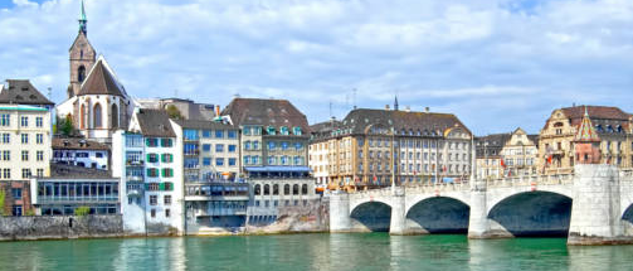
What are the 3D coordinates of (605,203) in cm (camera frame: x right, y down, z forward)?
(2111, 495, 6844)

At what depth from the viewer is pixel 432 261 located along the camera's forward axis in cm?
6562

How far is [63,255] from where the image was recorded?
74.9 meters

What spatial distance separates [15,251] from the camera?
79354 mm

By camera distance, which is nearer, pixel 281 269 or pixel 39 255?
pixel 281 269

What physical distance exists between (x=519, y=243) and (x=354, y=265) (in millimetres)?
19634

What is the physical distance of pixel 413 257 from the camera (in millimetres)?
69266

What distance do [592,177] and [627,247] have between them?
221 inches

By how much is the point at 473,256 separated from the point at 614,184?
38.1ft

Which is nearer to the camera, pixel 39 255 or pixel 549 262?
pixel 549 262

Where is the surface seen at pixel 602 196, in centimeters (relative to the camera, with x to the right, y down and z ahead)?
(2081, 440, 6839)

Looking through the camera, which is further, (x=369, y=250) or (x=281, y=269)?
(x=369, y=250)

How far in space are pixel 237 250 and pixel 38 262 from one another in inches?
697

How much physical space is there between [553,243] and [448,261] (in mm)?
16110

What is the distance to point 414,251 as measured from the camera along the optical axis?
75.2 metres

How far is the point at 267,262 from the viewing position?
6719cm

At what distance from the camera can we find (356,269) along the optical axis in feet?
204

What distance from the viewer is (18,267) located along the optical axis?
64460 millimetres

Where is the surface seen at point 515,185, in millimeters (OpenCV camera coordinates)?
(16686, 4222, 78916)

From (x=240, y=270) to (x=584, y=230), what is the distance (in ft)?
84.8

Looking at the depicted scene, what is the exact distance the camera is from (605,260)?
59.9 metres
